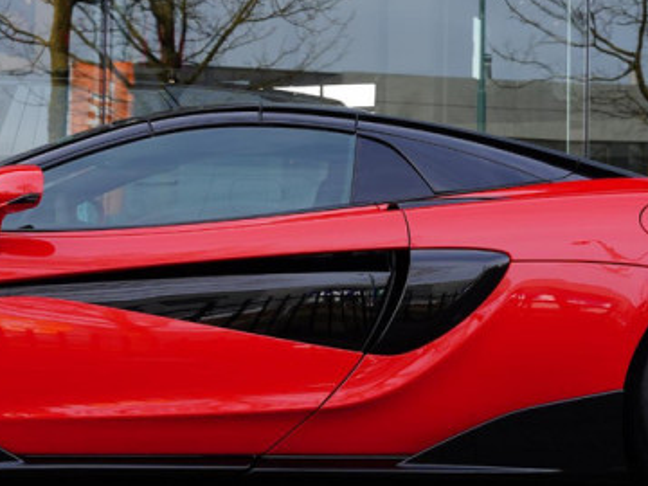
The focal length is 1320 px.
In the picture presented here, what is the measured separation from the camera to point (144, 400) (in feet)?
12.6

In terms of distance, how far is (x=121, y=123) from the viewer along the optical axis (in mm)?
4333

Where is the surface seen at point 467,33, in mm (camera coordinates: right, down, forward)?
(879, -1294, 8218)

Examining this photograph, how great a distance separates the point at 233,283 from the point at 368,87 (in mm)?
4350

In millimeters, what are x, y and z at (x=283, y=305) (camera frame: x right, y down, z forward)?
(-120, 182, 3857)

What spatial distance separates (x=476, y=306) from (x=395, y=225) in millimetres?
342

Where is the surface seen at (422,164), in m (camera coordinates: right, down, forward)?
(0.30, -0.24, 4.14)

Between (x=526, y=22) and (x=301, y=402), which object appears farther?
(x=526, y=22)

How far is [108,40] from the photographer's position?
8124 mm

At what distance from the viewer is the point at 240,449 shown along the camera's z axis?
154 inches

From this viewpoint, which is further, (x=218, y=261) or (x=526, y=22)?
(x=526, y=22)

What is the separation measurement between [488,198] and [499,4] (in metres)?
4.40

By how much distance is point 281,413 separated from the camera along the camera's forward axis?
152 inches

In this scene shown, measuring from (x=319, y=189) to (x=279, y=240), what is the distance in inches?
10.3

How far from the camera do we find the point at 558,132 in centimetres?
819

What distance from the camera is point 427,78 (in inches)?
320

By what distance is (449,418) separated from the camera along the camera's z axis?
3.91m

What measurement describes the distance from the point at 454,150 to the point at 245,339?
929mm

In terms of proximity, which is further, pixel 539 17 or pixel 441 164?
pixel 539 17

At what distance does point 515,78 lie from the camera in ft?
26.9

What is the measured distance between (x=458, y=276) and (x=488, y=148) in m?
0.53
